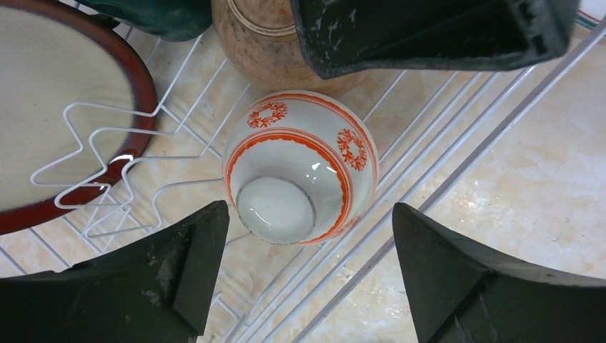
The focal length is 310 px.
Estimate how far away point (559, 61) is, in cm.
22.0
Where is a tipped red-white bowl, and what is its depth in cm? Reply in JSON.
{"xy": [300, 168], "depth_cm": 17.2}
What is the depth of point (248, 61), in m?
0.194
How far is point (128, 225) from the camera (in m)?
0.328
